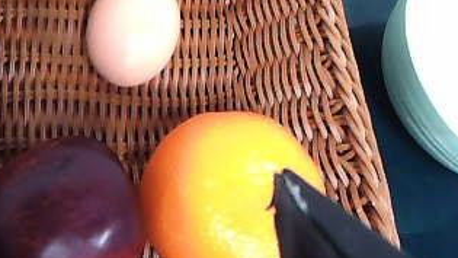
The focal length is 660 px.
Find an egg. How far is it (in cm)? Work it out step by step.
Position in the image: (135, 22)
Edge pixels: (86, 29), (179, 29)
Apparent size = 179 - 86 = 93 px
Real size ≈ 4.4 cm
Distance from the camera = focal length × real size / apparent size = 660 × 4.4 / 93 = 31.2 cm
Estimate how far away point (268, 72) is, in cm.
34.0
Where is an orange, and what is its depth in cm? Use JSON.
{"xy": [210, 175], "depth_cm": 26.1}
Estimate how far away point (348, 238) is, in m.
0.098
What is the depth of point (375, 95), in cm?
39.2
